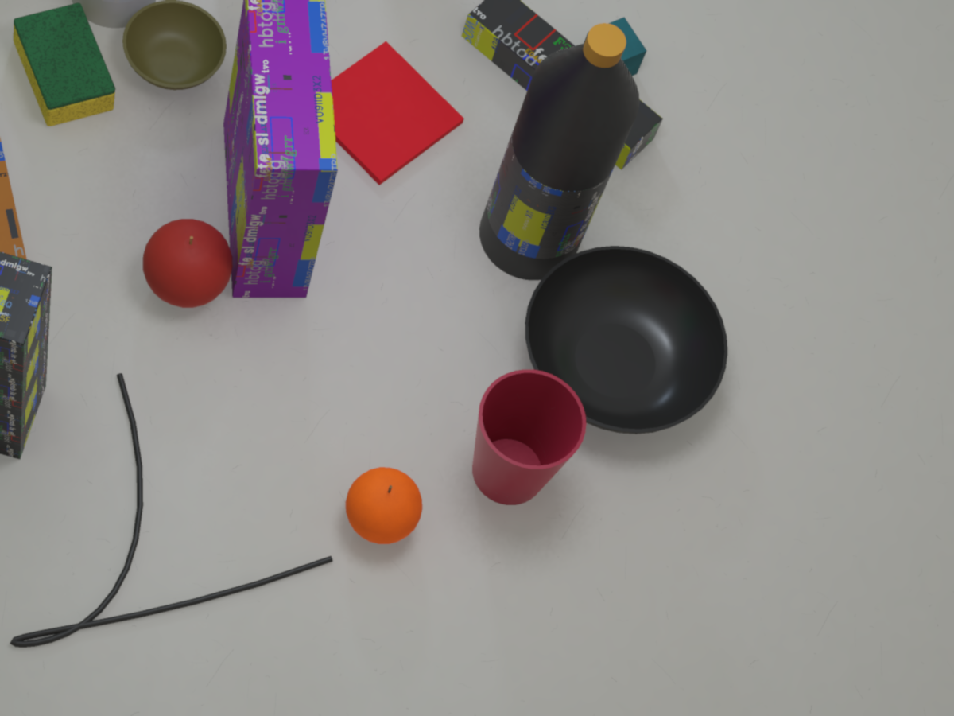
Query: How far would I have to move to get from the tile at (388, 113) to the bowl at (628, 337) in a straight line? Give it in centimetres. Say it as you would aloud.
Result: twenty-nine centimetres
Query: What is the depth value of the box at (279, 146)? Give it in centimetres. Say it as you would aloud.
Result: one hundred ninety-five centimetres
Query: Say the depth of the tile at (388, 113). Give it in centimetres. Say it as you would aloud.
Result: two hundred twenty-three centimetres
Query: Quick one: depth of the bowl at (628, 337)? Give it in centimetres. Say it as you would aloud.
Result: two hundred eighteen centimetres
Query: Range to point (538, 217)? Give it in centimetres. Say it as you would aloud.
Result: two hundred nine centimetres
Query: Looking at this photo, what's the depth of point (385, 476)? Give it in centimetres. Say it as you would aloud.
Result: two hundred two centimetres
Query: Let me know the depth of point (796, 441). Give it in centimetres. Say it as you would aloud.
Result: two hundred sixteen centimetres
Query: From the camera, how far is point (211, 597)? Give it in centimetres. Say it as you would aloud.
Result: two hundred one centimetres
